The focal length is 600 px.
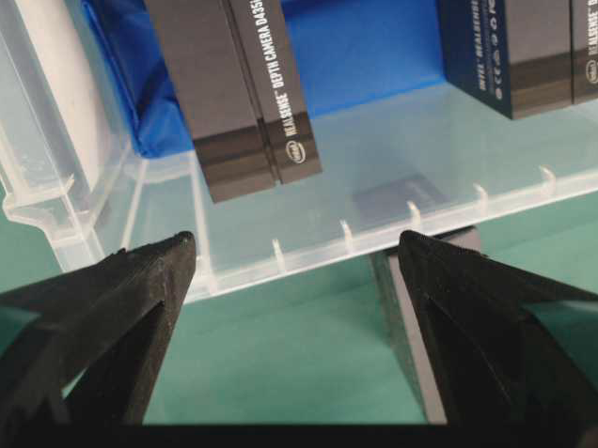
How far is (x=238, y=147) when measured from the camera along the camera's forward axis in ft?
0.900

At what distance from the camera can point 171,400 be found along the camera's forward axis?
1.527 ft

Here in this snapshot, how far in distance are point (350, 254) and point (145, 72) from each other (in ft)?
0.559

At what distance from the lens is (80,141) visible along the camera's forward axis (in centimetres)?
25.1

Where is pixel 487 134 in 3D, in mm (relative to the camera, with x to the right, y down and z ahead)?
(97, -46, 308)

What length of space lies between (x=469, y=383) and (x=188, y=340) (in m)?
0.343

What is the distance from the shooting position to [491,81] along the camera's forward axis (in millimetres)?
305

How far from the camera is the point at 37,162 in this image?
0.213 meters

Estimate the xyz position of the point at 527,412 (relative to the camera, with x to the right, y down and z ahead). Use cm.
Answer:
(3.4, 2.8, 9.0)

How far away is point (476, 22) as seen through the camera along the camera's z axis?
30.4 centimetres

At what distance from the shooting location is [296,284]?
442 millimetres

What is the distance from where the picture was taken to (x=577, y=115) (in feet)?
0.994

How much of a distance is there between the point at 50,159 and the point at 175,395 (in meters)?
0.296

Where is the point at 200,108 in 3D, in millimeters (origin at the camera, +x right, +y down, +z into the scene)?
(-43, -51, 264)

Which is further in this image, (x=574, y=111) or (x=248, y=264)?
(x=574, y=111)

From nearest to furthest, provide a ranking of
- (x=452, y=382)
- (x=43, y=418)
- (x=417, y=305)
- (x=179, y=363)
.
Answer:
(x=43, y=418)
(x=452, y=382)
(x=417, y=305)
(x=179, y=363)

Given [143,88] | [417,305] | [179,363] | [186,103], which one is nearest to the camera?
[417,305]

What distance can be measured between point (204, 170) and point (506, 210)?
0.443 feet

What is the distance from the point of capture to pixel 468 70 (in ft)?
1.086

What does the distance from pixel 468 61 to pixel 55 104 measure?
0.215m

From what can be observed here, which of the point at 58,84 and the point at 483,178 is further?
the point at 483,178

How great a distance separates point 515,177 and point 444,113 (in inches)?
3.38

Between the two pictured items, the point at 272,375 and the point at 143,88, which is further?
the point at 272,375
